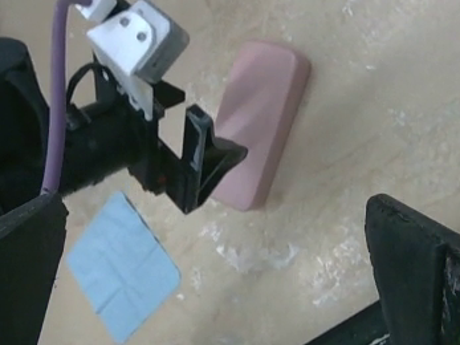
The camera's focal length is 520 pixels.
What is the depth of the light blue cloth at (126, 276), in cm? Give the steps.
True span ≈ 13.6 cm
Opposite edges: (89, 225), (152, 312)
Span in the image = √((152 - 89)² + (312 - 225)²) = 107 px
Distance from the camera = focal length · true span / span in the image = 520 · 13.6 / 107 = 66.1 cm
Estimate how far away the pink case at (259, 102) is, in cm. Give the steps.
True span ≈ 16.4 cm
Opposite edges: (224, 203), (280, 45)
Span in the image = √((280 - 224)² + (203 - 45)²) = 168 px
Distance from the camera = focal length · true span / span in the image = 520 · 16.4 / 168 = 50.8 cm
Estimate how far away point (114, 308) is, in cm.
62.7
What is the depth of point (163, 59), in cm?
34.1
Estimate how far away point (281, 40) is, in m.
0.52
